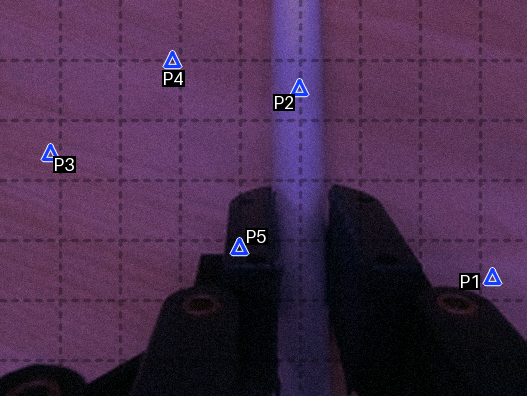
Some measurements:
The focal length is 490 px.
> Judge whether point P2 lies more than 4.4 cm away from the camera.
Yes.
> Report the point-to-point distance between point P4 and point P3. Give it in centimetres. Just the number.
4.1
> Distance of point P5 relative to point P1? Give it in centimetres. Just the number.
6.5
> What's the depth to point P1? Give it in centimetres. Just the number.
11.1
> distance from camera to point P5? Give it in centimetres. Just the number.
7.9
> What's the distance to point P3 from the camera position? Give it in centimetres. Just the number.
12.4
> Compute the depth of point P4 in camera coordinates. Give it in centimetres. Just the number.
13.3
